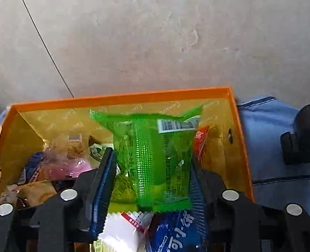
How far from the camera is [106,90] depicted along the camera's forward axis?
36.5 centimetres

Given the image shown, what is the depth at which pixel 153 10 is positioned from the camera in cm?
23.3

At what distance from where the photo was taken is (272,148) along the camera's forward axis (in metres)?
0.314

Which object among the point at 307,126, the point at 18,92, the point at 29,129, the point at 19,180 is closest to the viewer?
the point at 307,126

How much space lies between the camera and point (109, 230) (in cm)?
18.2

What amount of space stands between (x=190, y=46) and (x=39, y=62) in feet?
0.833

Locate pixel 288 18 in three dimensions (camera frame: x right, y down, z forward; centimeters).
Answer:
(16.4, -12.3, 20.7)

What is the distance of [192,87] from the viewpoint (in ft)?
1.078

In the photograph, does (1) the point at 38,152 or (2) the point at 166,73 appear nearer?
(2) the point at 166,73

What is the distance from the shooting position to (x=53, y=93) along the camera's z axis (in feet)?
1.312

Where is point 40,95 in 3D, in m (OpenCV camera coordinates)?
(-0.237, -0.058, 0.410)

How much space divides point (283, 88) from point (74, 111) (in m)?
0.322

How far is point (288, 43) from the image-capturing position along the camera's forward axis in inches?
9.24

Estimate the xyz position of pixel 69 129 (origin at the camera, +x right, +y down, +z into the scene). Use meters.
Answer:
(-0.142, 0.008, 0.347)

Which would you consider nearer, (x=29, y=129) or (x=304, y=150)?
(x=304, y=150)

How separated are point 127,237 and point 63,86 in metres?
0.298

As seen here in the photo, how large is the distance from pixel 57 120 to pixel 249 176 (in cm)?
28.6

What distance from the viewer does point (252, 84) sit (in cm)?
30.4

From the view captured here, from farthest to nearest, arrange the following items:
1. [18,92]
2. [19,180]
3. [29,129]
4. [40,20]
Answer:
[18,92], [29,129], [19,180], [40,20]

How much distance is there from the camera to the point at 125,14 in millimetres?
241

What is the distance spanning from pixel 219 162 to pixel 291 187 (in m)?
0.123

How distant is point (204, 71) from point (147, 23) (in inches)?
4.22

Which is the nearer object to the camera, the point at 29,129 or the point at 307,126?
the point at 307,126
